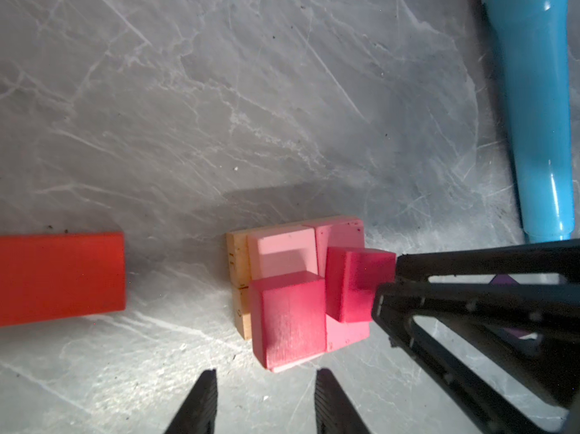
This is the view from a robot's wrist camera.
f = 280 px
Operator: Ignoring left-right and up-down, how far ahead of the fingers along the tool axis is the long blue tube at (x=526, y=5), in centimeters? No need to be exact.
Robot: 16 cm
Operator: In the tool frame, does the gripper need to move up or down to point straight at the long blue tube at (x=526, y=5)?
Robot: up
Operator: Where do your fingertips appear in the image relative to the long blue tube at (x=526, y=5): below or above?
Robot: below
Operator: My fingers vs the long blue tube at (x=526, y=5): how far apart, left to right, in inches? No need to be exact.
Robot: right by 7 in
